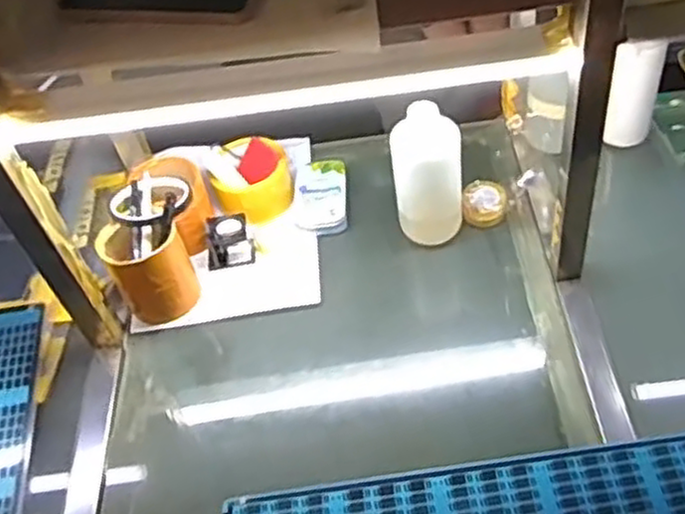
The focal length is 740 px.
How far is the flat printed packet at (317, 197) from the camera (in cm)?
91.3
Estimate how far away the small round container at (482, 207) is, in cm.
87.9
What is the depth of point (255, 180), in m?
0.88
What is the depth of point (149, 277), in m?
0.76
